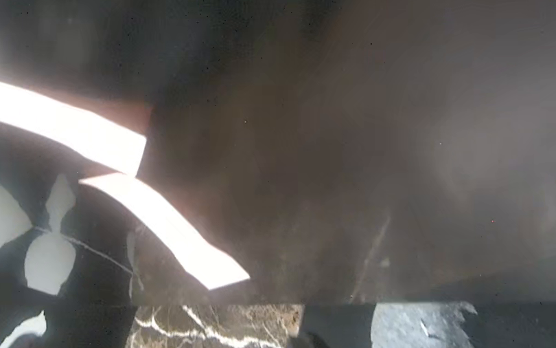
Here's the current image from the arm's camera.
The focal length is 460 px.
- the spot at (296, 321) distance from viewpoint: 48.0 centimeters
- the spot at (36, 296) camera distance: 55.7 centimeters
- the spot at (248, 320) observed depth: 51.4 centimeters
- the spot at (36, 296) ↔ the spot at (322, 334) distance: 35.1 centimeters
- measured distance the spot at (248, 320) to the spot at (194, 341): 7.9 centimeters
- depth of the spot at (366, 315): 43.3 centimeters
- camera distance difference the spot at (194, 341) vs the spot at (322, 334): 9.4 centimeters
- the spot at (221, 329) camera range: 53.0 centimeters
